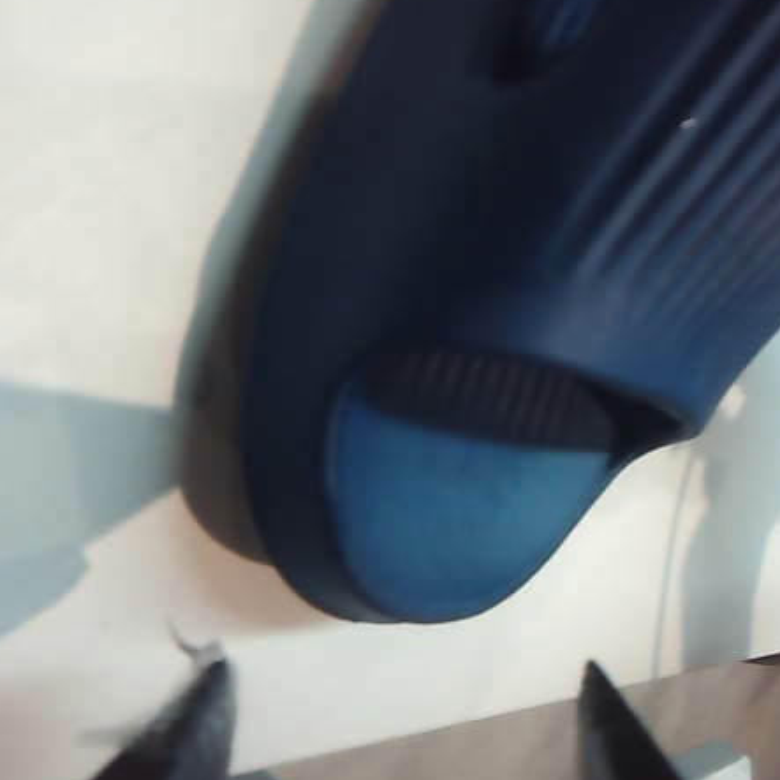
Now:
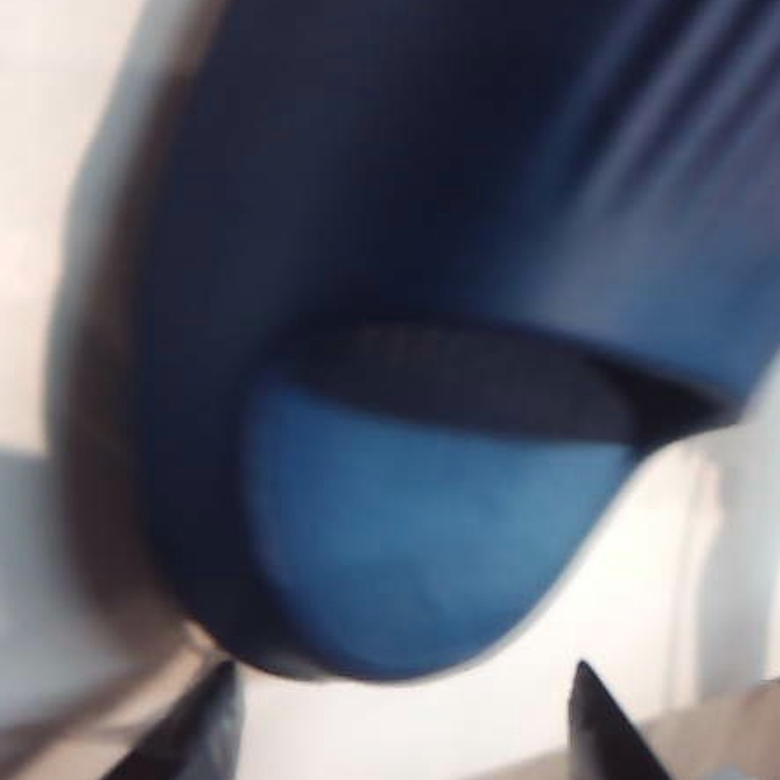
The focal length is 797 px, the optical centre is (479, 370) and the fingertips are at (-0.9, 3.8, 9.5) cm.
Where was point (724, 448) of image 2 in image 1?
[710, 445]
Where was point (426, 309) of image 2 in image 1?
[460, 340]
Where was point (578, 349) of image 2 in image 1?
[569, 375]
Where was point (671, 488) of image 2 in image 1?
[661, 478]
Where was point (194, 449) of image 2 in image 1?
[294, 435]
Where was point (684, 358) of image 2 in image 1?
[651, 385]
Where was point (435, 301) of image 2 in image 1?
[467, 335]
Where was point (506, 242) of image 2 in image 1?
[521, 294]
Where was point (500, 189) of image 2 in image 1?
[519, 256]
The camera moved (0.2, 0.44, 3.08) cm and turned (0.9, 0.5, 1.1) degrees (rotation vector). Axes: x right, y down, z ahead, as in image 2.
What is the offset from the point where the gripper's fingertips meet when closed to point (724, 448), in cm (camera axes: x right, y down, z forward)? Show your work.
In image 1: (710, 445)
Lens distortion: small
With the camera's turn undone = (710, 445) rotated by (-0.9, -0.5, -1.1) degrees = (704, 453)
Disparity in x = 704 - 724 = -20 px
Pixels from centre = 704 - 479 = 225 px
Depth = (focal length * move right - pixels from centre * move ahead) / disparity = (797 * 0.2 - 225 * 3.08) / (-20) = (159.4 - 693) / (-20) = -533.6 / (-20) = 26.7 cm
Right of the camera = (x - centre x) * depth / focal length = (724 - 479) * 26.7 / 797 = 8.2 cm
Down from the camera = (y - centre y) * depth / focal length = (448 - 370) * 26.7 / 797 = 2.6 cm
Offset = (right, down, depth) - fingertips = (8.2, 2.6, 26.7) - (-0.9, 3.8, 9.5) = (9.1, -1.2, 17.2) cm
Between the fingers? no
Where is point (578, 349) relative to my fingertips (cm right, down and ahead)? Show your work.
In image 1: (569, 375)
Lens distortion: small
With the camera's turn undone = (569, 375) rotated by (-0.9, -0.5, -1.1) degrees = (562, 386)
Disparity in y = 386 - 349 = 37 px
Pixels from centre = 386 - 370 = 16 px
Depth = (focal length * move down - pixels from centre * move ahead) / disparity = (797 * 0.44 - 16 * 3.08) / 37 = (350.68 - 49.28) / 37 = 301.4 / 37 = 8.1 cm
Right of the camera = (x - centre x) * depth / focal length = (578 - 479) * 8.1 / 797 = 1.0 cm
Down from the camera = (y - centre y) * depth / focal length = (349 - 370) * 8.1 / 797 = -0.2 cm
Offset = (right, down, depth) - fingertips = (1.0, -0.2, 8.1) - (-0.9, 3.8, 9.5) = (1.9, -4.0, -1.4) cm
Between the fingers? no
